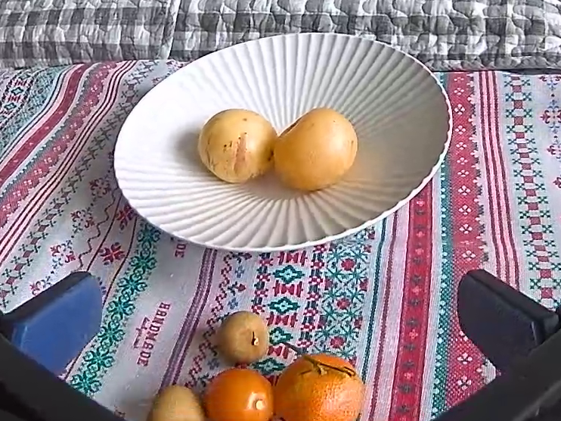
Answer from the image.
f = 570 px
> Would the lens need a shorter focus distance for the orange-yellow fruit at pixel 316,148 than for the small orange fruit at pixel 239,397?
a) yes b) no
b
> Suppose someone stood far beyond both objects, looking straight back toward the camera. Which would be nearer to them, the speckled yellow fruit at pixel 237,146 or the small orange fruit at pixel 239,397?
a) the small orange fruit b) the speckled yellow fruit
b
